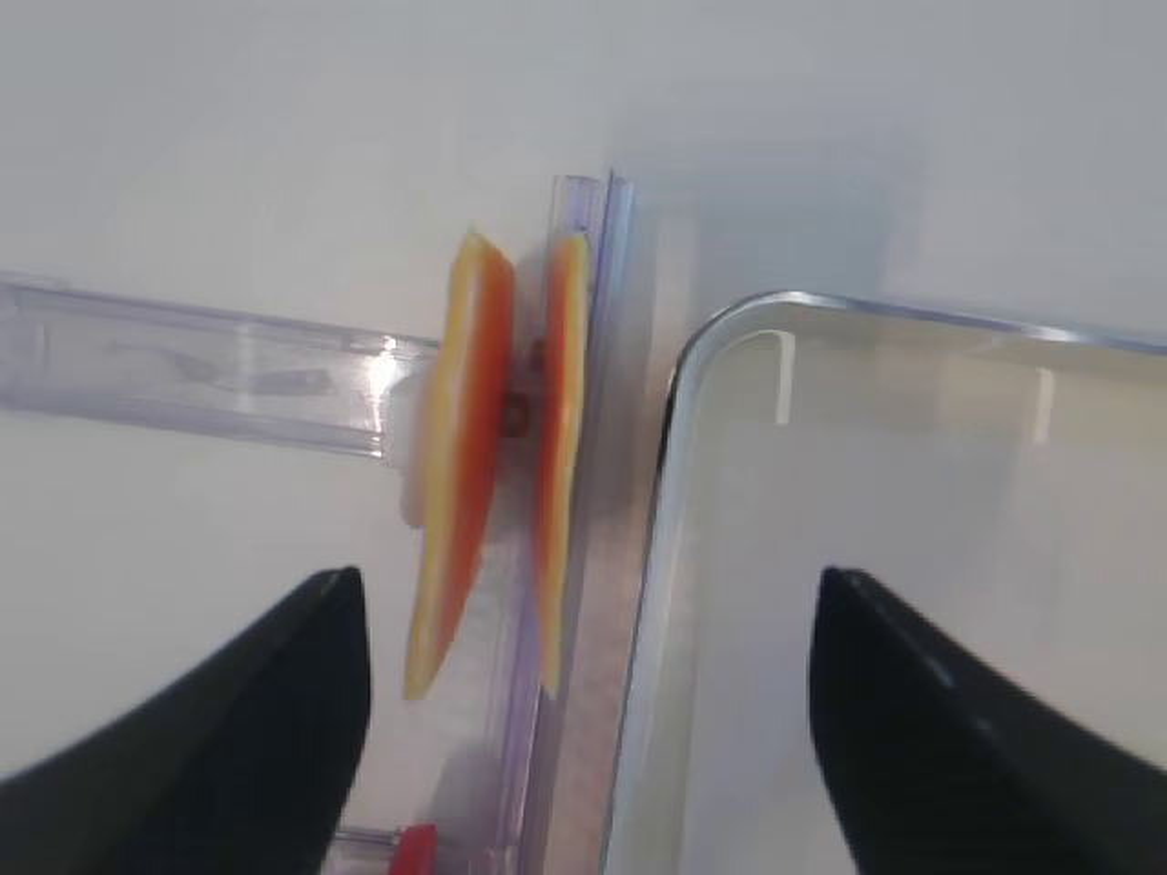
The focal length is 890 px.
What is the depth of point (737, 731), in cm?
26.8
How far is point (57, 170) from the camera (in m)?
0.247
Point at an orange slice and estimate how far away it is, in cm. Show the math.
Location: (467, 378)
Opposite edges: (428, 686), (483, 239)
Size in pixels = sqrt((483 - 428)**2 + (686 - 239)**2) = 450 px
Real size ~ 8.2 cm
Distance from the camera = focal length * real size / size in pixels = 890 * 8.2 / 450 = 16.2 cm
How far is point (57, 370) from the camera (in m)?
0.253
